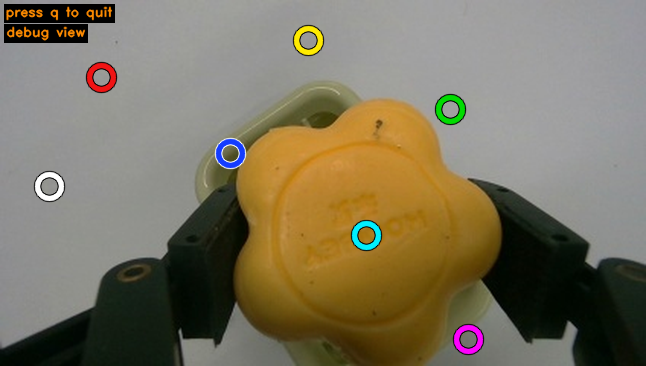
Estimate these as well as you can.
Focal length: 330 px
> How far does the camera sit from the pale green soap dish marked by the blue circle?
about 149 millimetres
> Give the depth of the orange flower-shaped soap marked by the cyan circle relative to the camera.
about 66 millimetres
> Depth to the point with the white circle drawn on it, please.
about 186 millimetres
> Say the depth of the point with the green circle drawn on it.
about 175 millimetres
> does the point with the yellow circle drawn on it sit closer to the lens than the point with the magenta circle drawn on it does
no
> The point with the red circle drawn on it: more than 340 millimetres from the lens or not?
no
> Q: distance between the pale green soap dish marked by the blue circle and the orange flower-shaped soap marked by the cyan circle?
about 100 millimetres
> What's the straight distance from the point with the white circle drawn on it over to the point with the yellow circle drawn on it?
about 171 millimetres
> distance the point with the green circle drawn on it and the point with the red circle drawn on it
about 207 millimetres
